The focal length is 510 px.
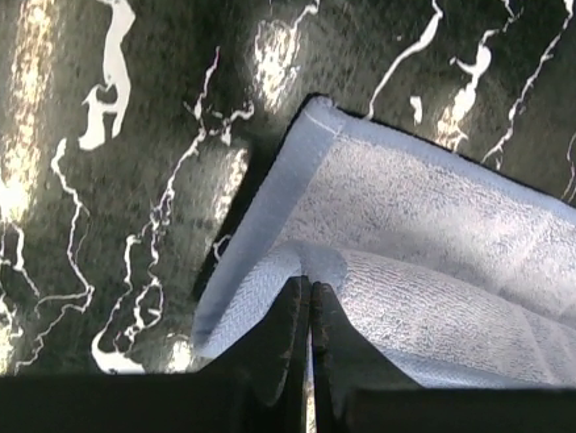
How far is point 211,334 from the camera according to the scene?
22.8 cm

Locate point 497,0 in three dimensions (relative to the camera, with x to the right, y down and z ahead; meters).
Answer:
(0.076, -0.078, 0.181)

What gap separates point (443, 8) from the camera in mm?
179

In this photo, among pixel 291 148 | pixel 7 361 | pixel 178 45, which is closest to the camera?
pixel 178 45

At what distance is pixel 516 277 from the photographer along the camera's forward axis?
0.246m

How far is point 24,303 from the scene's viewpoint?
209mm

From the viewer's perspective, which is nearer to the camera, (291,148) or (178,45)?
(178,45)

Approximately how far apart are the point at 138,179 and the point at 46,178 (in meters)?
0.031

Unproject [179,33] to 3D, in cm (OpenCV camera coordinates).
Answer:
(-3.5, -6.0, 17.0)

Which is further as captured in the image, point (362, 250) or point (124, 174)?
point (362, 250)

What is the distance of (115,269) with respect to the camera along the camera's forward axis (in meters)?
0.208

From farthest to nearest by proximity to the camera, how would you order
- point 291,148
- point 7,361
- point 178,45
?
point 7,361
point 291,148
point 178,45

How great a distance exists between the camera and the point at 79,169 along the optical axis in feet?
0.611

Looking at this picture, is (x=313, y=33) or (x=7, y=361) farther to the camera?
(x=7, y=361)

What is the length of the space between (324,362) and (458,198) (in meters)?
0.154

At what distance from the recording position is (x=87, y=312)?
0.708 ft

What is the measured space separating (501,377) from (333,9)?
6.45 inches

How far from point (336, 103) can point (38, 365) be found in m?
0.167

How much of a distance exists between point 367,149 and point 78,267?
12.2 cm

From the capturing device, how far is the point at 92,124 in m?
0.179

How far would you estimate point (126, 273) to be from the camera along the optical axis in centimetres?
21.0

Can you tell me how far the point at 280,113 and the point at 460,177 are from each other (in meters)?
0.082

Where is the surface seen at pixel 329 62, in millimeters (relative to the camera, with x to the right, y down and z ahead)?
(15, -55, 182)
